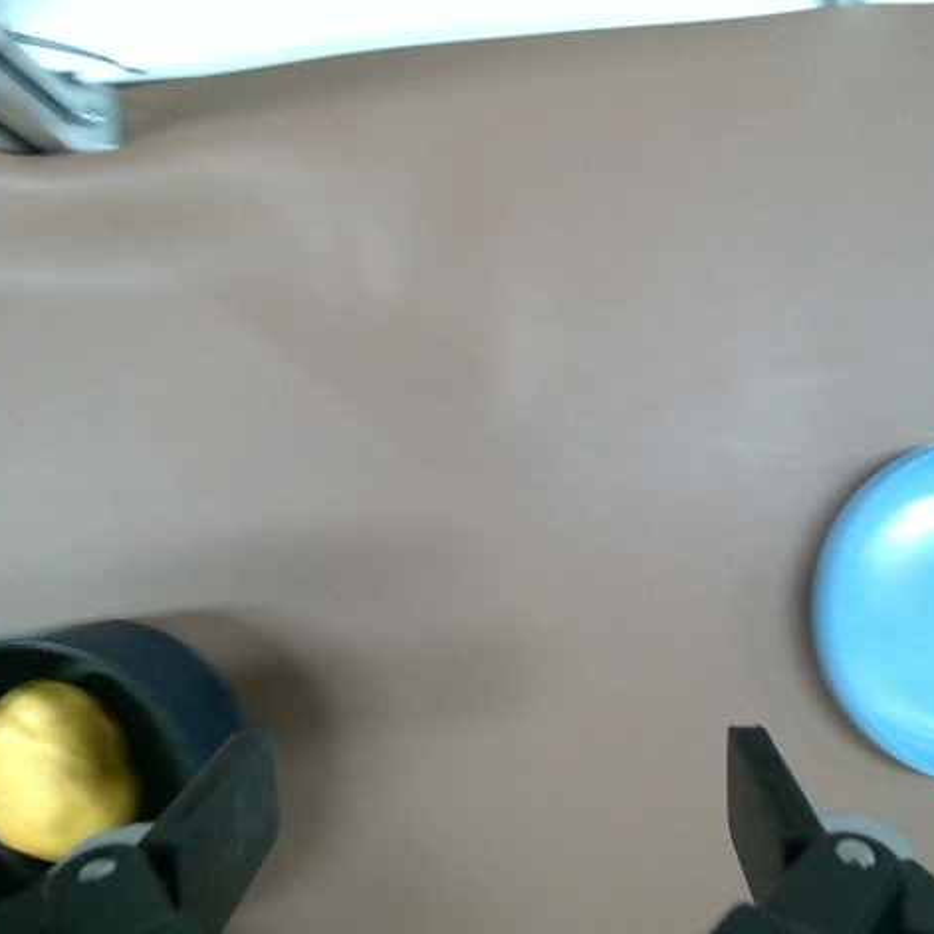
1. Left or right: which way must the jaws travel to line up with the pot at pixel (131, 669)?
Left
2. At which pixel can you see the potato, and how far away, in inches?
(48, 764), 15 inches
